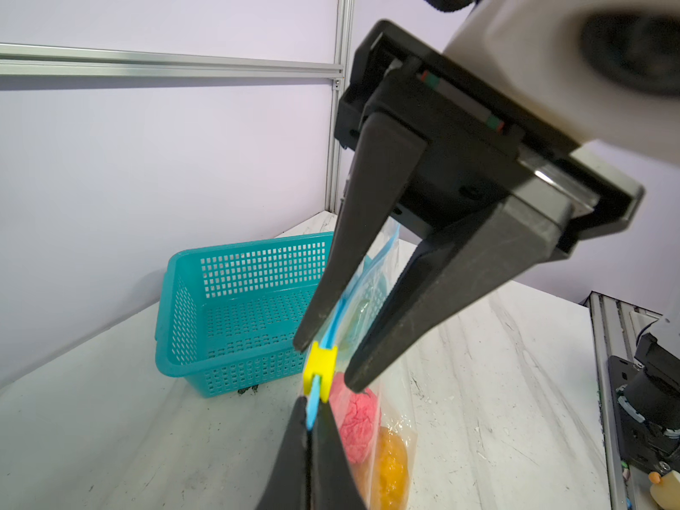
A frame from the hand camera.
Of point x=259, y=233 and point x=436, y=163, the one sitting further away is point x=259, y=233.
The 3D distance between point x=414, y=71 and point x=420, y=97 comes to 0.9 cm.
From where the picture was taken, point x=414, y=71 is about 9.4 cm away.
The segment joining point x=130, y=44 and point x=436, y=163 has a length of 52.0 cm.
